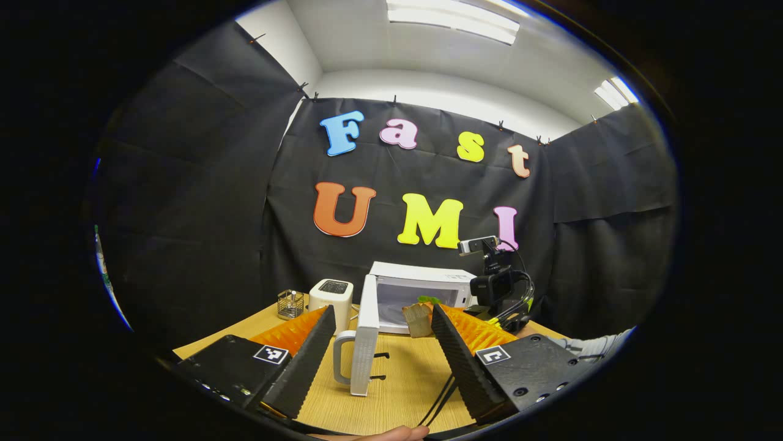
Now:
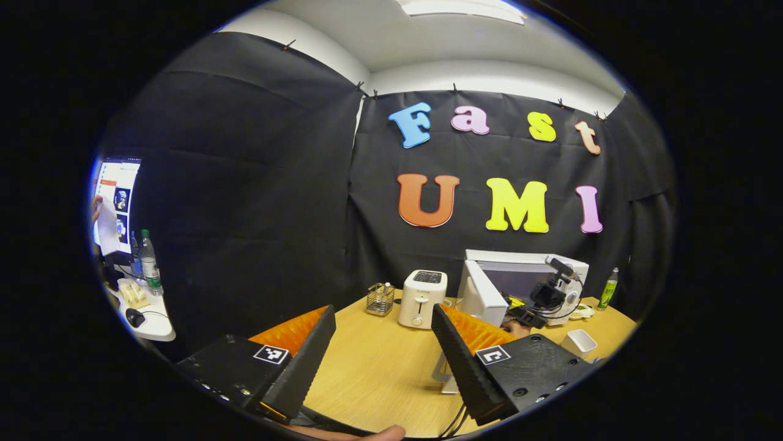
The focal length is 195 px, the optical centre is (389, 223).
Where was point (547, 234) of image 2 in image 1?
[457, 250]
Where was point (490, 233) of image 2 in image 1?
[401, 246]
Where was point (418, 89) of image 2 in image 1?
[358, 97]
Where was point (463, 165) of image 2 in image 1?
[382, 178]
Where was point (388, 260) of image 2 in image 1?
[300, 266]
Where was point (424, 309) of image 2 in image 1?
hidden
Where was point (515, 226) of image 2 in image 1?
[426, 241]
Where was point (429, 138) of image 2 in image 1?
[354, 148]
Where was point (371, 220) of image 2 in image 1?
[285, 225]
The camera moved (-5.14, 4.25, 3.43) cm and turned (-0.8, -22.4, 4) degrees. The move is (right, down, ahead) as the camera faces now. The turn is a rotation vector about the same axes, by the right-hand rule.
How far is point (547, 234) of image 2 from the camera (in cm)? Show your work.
In image 1: (457, 250)
Lens distortion: too large to triangulate
Estimated depth ~ 70.2 cm
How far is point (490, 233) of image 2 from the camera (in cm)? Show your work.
In image 1: (401, 246)
Lens distortion: too large to triangulate
Estimated depth ~ 81.7 cm
